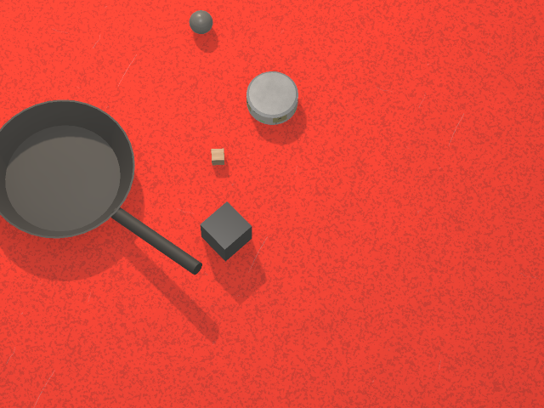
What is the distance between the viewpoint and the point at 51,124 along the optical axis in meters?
2.275

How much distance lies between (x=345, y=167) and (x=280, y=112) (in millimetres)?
140

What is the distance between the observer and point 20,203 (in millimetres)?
2229

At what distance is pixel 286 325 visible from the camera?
2.163 meters

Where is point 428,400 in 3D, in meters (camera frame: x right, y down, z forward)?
(0.240, 0.301, 2.122)

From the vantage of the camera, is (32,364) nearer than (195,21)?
Yes

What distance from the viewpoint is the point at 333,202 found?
224.0 cm

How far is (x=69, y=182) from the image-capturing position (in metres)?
2.243

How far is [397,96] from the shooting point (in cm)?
231.1

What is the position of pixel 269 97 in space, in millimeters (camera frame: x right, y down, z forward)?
(-5, -175, 2269)

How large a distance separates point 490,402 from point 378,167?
42.2 cm

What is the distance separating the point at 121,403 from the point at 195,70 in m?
0.577

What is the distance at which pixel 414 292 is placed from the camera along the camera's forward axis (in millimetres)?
2186

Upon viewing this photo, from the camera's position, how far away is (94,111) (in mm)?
2251

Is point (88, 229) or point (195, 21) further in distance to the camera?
point (195, 21)

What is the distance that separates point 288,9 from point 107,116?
372mm
